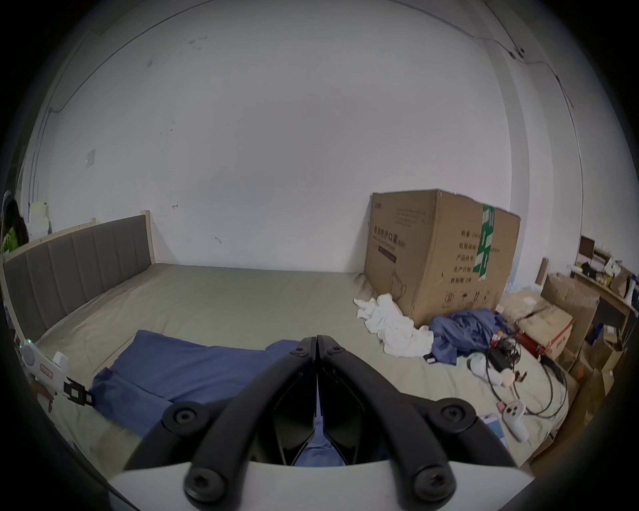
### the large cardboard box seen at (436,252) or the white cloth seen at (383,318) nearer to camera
large cardboard box

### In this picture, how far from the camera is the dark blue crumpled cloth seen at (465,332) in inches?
18.1

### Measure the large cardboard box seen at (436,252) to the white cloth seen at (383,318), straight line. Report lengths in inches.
11.1

